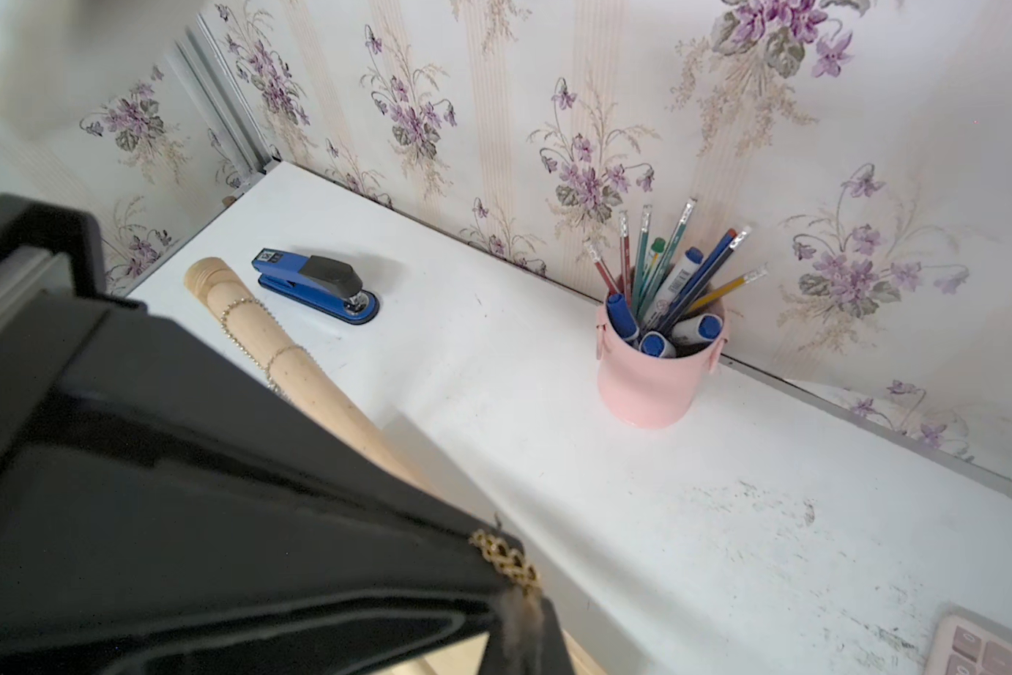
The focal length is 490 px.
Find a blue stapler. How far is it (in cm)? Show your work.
Position in the image: (315, 281)
Edge pixels: (256, 255), (379, 306)
Size in the image = sqrt((379 - 256)^2 + (306 - 255)^2) = 133 px
Physical size: about 15.0 cm
Depth = focal length * physical size / size in the image = 490 * 15.0 / 133 = 55.3 cm
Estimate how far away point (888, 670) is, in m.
0.354
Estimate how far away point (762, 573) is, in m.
0.392
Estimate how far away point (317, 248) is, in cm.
61.3
